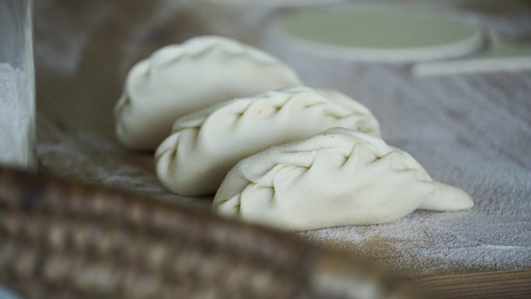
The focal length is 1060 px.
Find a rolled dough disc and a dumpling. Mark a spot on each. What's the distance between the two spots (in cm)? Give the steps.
Rolled dough disc: at (380, 33), depth ≈ 66.3 cm
Dumpling: at (333, 184), depth ≈ 40.7 cm
Gap in the image plane ≈ 9.8 cm
Depth gap = 66.3 - 40.7 = 25.6 cm
Total distance = sqrt(gap in the image plane^2 + depth gap^2) = sqrt(9.8^2 + 25.6^2) = 27.4 cm
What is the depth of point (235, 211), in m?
0.41
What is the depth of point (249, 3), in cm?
74.3
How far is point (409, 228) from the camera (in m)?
0.43
